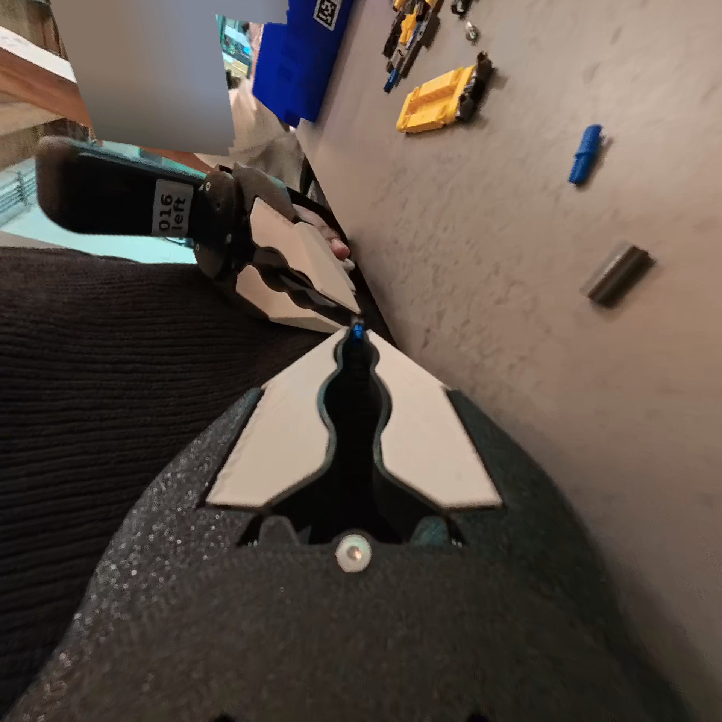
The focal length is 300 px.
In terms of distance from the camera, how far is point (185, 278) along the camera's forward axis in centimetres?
22.5

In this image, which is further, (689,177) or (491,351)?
(491,351)

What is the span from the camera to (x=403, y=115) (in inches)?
8.21

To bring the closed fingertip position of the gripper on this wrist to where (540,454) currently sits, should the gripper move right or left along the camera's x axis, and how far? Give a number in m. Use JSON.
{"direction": "right", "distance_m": 0.058}

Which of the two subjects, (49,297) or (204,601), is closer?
(204,601)

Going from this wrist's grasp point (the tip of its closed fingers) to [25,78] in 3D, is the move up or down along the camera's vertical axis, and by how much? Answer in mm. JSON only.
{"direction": "up", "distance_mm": 1221}

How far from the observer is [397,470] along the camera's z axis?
0.07 meters

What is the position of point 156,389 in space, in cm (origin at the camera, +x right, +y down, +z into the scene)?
(-10.6, 1.5, 15.8)

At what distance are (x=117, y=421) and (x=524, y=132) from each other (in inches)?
8.64

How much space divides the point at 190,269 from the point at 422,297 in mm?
185

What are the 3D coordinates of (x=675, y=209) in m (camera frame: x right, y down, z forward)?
(0.081, -0.039, 0.078)

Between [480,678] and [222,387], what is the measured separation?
0.16 m

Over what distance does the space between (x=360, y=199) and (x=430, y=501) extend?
0.28m

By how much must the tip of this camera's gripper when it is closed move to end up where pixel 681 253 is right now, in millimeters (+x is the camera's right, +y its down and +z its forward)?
(80, -13, -77)

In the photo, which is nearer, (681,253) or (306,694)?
(306,694)

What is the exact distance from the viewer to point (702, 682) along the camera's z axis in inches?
2.44

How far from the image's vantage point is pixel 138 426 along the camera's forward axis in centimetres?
14.4

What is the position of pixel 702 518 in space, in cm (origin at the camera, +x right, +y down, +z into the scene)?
(7.4, 3.4, 6.6)

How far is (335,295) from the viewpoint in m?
0.16

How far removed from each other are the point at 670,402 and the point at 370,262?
19.5 cm

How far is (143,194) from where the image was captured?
185mm

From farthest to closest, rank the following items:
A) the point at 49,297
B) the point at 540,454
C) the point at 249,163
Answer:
the point at 249,163, the point at 49,297, the point at 540,454

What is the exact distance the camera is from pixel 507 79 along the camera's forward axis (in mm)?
139

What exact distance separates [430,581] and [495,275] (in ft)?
0.38

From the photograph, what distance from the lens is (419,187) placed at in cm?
19.0

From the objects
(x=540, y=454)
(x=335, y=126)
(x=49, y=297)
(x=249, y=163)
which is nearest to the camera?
(x=540, y=454)

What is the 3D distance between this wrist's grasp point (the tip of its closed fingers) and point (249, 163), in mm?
1038
